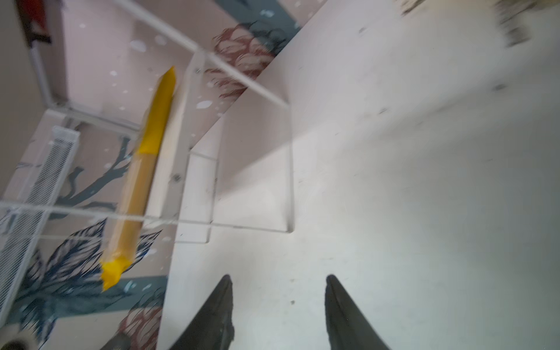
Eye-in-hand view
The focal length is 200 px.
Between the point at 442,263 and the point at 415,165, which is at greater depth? point at 415,165
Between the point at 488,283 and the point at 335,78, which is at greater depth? point at 335,78
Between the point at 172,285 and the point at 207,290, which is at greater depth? point at 172,285
